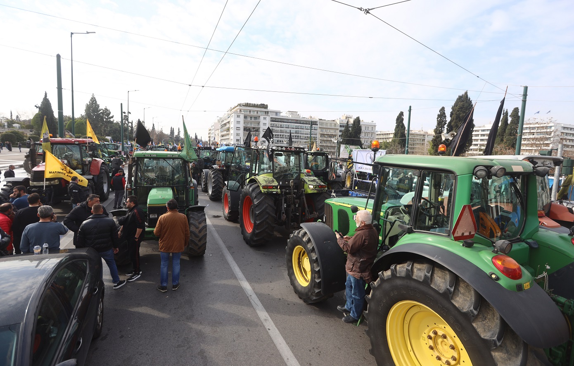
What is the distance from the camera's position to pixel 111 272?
4645mm

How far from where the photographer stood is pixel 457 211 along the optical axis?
2.53 meters

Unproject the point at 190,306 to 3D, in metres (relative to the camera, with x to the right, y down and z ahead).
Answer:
(-1.41, 1.81, 4.26)

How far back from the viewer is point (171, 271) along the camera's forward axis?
5.37 metres

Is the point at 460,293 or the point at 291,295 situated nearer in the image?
the point at 460,293

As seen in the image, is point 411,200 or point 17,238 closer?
point 411,200

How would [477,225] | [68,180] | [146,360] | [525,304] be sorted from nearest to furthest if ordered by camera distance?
1. [525,304]
2. [477,225]
3. [146,360]
4. [68,180]

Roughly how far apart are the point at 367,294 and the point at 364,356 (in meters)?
0.72

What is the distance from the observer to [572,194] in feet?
35.2

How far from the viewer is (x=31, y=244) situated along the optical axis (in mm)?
4102

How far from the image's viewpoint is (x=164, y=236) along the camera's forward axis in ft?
15.0

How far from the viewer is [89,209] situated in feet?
17.1

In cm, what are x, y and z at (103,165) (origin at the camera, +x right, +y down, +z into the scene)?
(-746, -71, 1178)

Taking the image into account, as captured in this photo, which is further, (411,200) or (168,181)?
(168,181)

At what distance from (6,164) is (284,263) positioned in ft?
77.2

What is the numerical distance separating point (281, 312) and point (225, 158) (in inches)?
458

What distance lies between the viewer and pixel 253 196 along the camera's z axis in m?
6.65

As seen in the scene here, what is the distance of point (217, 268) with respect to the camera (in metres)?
5.61

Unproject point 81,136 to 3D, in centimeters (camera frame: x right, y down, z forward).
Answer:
(-2695, -607, 3800)

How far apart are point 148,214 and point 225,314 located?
2798 mm

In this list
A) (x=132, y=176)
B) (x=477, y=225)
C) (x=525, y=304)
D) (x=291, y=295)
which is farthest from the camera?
(x=132, y=176)

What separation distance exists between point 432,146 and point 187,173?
26.9 metres

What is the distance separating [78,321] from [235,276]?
2.86 metres
